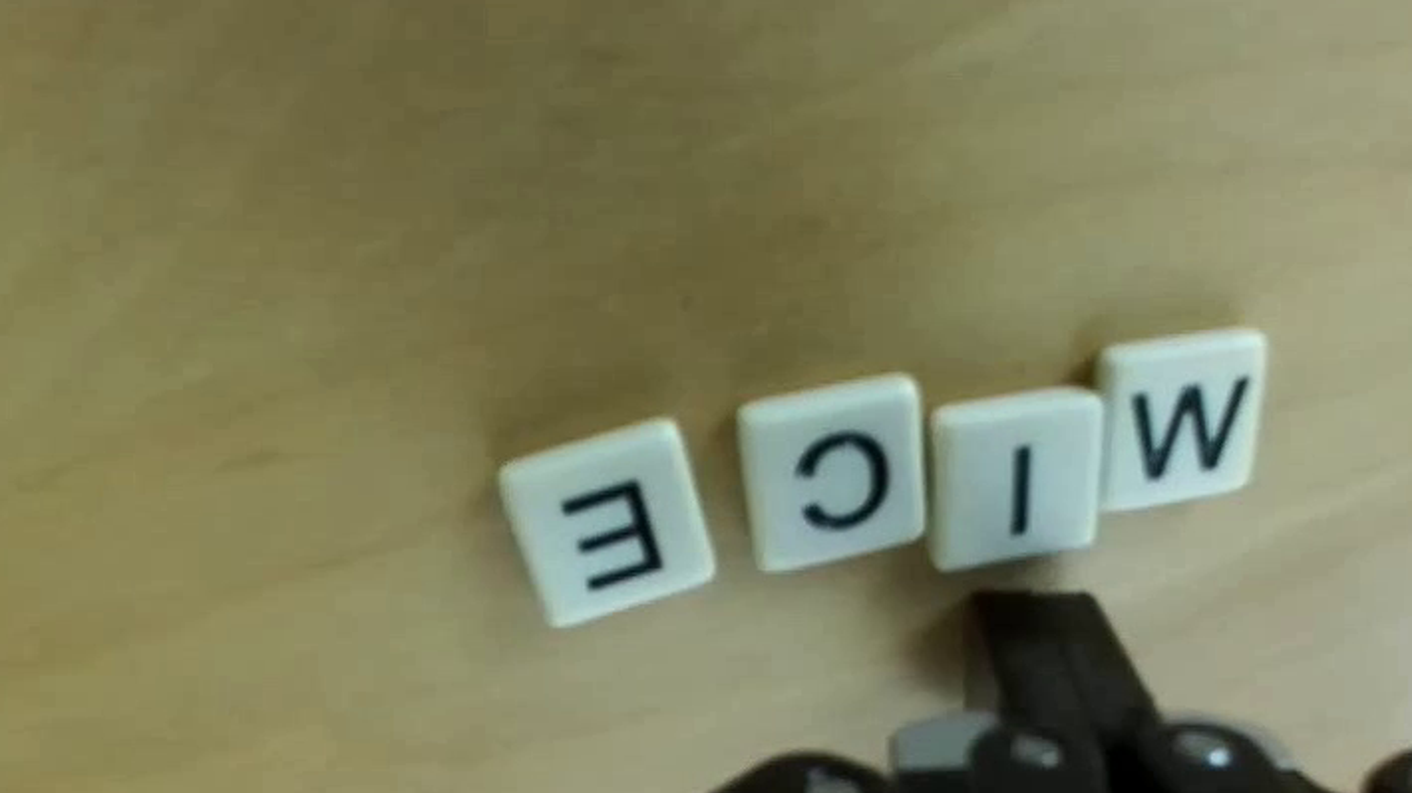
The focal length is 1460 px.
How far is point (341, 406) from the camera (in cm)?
13.7
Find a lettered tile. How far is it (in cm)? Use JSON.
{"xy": [599, 493], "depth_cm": 14.4}
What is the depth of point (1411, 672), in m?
0.19
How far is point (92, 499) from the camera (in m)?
0.14
